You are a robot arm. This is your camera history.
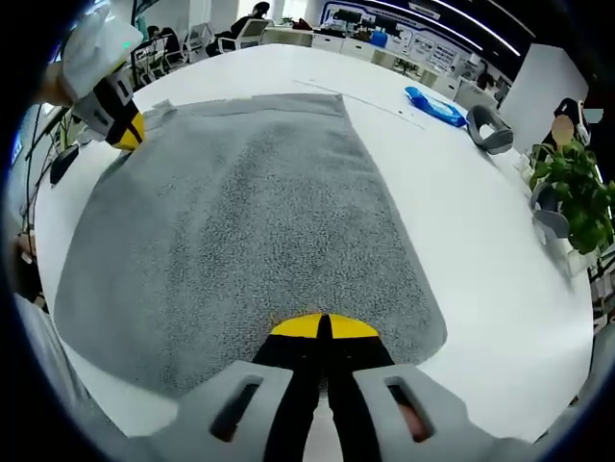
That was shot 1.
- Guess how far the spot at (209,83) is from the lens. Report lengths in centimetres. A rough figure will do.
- Looks like 31 cm.
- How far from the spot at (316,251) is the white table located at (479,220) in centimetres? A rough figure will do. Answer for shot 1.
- About 23 cm apart.
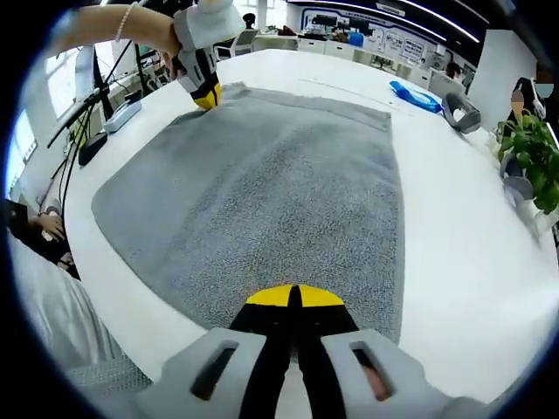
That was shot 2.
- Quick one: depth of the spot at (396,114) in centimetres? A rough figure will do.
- I'd say 31 cm.
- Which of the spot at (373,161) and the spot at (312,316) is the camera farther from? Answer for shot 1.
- The spot at (373,161).
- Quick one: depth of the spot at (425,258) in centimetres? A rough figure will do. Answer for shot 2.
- 13 cm from the camera.
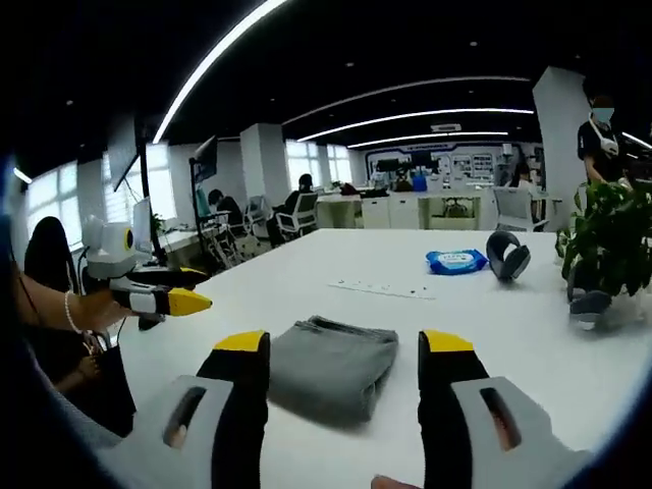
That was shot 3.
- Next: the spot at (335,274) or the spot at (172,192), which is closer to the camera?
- Should be the spot at (335,274).
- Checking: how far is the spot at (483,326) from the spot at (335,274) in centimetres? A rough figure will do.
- approx 44 cm
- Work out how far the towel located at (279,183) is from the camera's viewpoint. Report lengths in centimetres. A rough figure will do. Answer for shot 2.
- Close to 18 cm.
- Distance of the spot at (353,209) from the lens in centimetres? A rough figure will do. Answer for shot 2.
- About 16 cm.
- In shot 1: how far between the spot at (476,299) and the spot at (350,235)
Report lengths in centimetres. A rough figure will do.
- My estimate is 15 cm.
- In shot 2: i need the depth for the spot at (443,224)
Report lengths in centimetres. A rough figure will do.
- Depth: 16 cm.
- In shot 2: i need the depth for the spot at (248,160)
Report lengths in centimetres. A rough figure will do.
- 19 cm, roughly.
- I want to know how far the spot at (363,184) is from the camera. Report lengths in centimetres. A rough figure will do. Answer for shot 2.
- Looks like 18 cm.
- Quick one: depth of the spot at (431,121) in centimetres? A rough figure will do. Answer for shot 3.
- Approximately 504 cm.
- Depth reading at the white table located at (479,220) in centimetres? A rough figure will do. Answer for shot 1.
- Roughly 21 cm.
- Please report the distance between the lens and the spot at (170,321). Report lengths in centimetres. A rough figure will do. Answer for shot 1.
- The camera is 9 cm from the spot at (170,321).
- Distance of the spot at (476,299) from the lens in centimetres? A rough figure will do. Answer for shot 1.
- Roughly 14 cm from the viewpoint.
